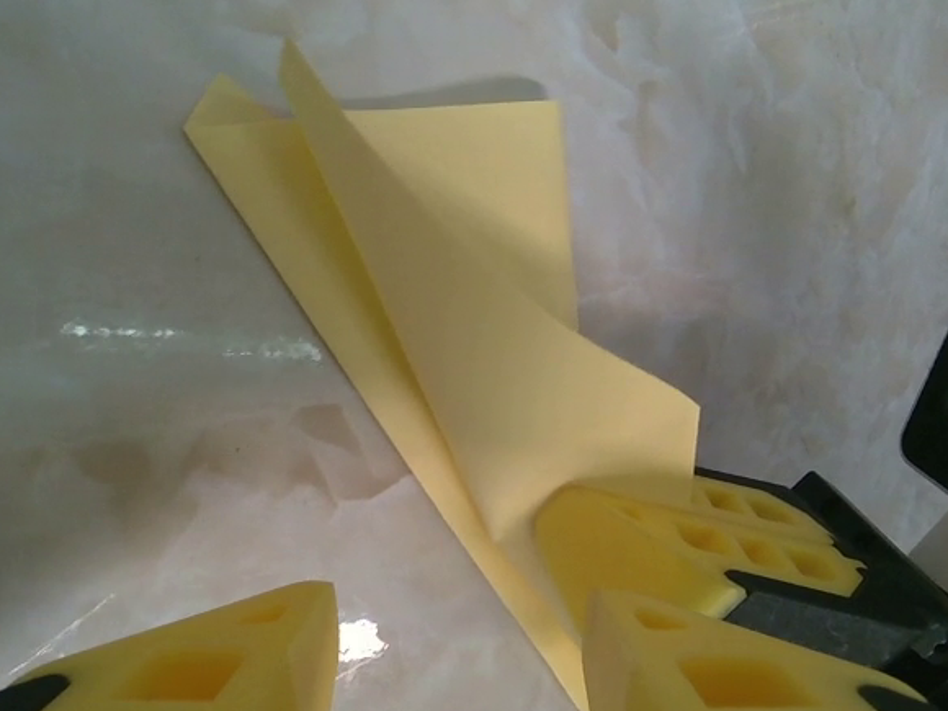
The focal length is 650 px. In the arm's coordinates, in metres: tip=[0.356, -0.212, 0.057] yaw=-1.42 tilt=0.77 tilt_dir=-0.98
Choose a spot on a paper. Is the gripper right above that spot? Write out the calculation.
Paper: at (412, 347)
Going straight down, the gripper lands at: (321, 532)
Offset right in the image ~ 0.015 m
Offset up in the image ~ 0.036 m
Image right, in the arm's axes = (cos(yaw), sin(yaw)) = (cos(-1.42), sin(-1.42)) = (0.150, -0.989)
Image up, in the arm's axes = (-sin(yaw), cos(yaw)) = (0.989, 0.150)
Move = offset right * image right + offset up * image up = 0.015 * (0.150, -0.989) + 0.036 * (0.989, 0.150) = (0.038, -0.009) m
Goal = tip + move = (0.356, -0.212) + (0.038, -0.009) = (0.394, -0.221) m
Distance to move = sqrt(0.038**2 + (-0.009)**2) = 0.039 m
Lined up (within 0.02 m)? 0.039 >= 0.02, so no
